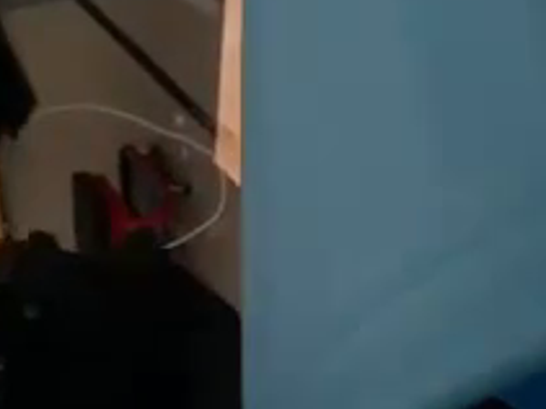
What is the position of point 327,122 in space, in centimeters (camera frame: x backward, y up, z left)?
(-9.2, 0.9, -0.6)

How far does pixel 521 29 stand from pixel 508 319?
31mm

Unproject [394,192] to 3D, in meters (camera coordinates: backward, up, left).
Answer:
(-0.080, 0.001, -0.012)

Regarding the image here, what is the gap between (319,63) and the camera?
0.320ft

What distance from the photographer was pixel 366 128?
0.087 metres

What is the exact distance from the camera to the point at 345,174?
86 mm

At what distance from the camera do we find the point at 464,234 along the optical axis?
7.1 centimetres

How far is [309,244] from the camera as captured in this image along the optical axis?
0.087 meters

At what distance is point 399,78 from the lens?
86mm

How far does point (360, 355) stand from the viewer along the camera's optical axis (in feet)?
0.237

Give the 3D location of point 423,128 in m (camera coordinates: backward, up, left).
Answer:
(-0.081, 0.007, -0.014)

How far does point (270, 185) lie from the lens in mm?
97

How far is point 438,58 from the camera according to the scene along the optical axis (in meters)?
0.084

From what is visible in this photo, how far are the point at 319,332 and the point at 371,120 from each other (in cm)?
2.3
